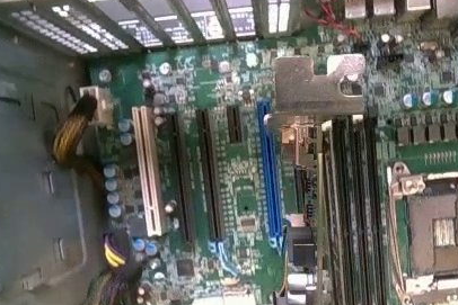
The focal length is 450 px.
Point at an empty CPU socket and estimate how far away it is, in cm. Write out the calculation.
Location: (447, 230)
Endpoints: (443, 174), (452, 290)
Apparent span = √((452 − 443)² + (290 − 174)²) = 116 px
Actual span ≈ 8.1 cm
Depth = focal length × actual span / apparent span = 450 × 8.1 / 116 = 31.4 cm
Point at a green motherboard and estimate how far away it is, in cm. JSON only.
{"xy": [240, 200], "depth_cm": 30.8}
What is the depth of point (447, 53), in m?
0.293
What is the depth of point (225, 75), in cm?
29.9
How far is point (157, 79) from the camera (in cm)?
30.0
